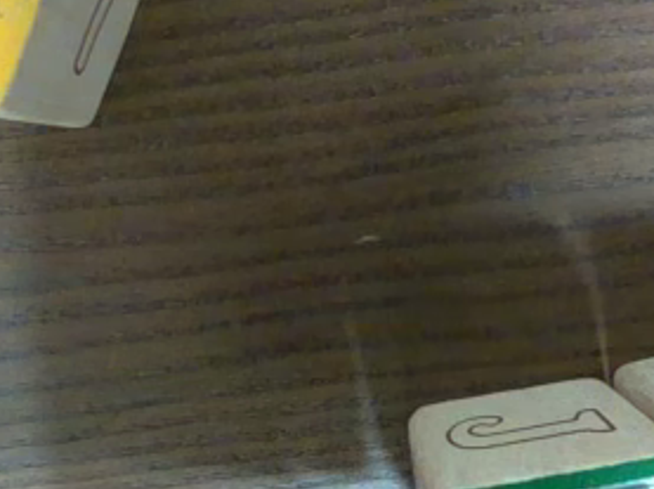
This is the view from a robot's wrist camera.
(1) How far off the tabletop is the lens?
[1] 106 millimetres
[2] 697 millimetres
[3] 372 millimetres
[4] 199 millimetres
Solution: 1
